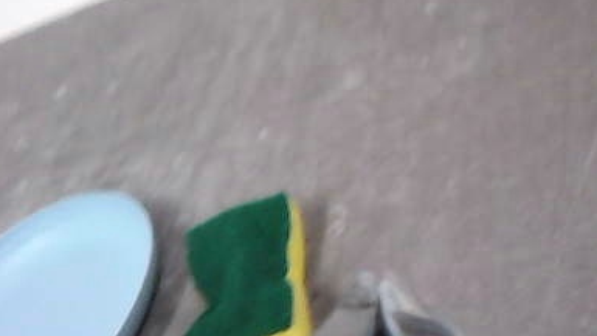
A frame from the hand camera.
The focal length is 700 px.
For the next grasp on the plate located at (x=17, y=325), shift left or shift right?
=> My answer: left.
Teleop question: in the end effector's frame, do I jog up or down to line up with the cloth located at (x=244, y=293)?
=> Shift down.
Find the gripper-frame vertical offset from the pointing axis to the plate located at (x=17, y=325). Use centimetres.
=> The gripper should go 20 centimetres down.
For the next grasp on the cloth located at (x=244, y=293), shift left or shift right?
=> My answer: left.
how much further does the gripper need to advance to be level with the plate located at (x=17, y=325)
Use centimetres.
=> The plate located at (x=17, y=325): 28 centimetres.
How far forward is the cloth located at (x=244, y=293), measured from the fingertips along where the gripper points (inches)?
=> I'd say 7 inches.
